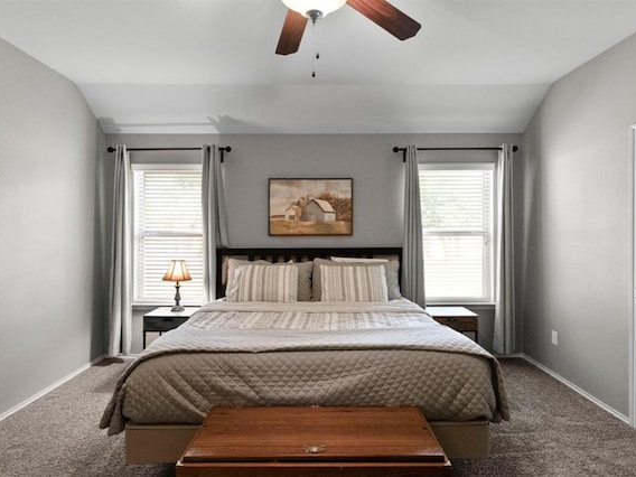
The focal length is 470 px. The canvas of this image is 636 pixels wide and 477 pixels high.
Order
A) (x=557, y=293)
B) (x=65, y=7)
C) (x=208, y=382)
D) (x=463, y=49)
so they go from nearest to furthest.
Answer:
(x=208, y=382) < (x=65, y=7) < (x=463, y=49) < (x=557, y=293)

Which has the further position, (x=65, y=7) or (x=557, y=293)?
(x=557, y=293)

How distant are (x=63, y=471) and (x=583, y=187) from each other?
164 inches

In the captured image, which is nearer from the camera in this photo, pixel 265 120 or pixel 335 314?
pixel 335 314

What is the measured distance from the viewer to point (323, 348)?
2519 millimetres

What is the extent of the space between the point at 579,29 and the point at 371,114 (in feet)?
6.39

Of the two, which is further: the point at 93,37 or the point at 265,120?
the point at 265,120

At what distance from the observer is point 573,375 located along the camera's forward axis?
3971 millimetres

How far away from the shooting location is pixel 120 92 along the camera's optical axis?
4.48 m

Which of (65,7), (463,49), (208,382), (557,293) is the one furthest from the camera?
(557,293)

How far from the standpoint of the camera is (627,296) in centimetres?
332

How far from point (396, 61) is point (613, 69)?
1.59 meters

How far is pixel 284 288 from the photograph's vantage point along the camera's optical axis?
13.4ft

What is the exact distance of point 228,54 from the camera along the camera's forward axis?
147 inches

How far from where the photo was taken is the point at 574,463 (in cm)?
267

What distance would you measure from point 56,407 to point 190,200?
2.30 m

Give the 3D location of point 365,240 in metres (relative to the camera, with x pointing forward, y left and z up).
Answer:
(4.92, -0.50, -0.02)

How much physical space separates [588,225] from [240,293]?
115 inches

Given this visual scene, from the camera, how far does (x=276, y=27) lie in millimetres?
3300

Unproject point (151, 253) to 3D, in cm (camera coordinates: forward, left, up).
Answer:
(506, 179, -16)

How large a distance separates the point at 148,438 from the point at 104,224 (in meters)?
3.08

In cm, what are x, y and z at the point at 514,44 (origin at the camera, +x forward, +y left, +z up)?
(354, -148, 146)

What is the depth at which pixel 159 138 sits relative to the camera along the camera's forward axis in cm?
495
